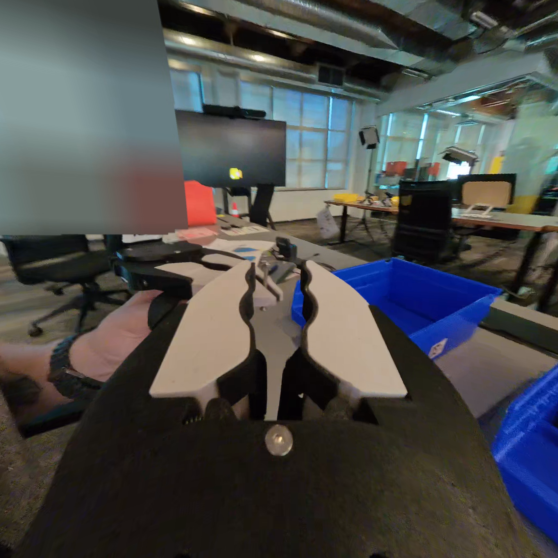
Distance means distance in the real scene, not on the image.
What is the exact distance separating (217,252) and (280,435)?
7.68 inches

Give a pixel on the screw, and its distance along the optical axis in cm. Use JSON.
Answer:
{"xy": [265, 271], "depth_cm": 17.7}

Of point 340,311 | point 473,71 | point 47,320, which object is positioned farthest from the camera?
point 473,71

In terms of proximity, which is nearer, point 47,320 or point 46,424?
point 46,424

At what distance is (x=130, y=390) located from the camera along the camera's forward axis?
0.063 meters

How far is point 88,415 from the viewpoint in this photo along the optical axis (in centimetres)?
5.8

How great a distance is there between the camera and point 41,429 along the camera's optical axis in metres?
0.285

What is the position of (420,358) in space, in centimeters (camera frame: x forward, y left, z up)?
(7.3, -4.4, -2.5)

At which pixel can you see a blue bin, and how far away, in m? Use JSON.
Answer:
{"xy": [392, 296], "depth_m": 0.573}

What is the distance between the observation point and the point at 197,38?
3364mm

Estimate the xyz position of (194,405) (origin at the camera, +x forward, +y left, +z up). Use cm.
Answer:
(6.2, 2.2, -3.4)

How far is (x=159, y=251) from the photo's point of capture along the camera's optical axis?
7.92 inches

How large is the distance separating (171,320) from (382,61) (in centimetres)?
610.7

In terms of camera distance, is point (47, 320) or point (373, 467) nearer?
point (373, 467)

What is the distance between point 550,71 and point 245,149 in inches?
187.58

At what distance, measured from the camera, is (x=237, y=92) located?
14.364ft

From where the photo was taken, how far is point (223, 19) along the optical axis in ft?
10.524

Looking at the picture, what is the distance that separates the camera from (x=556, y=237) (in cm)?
209.9

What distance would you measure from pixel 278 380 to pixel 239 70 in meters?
4.976
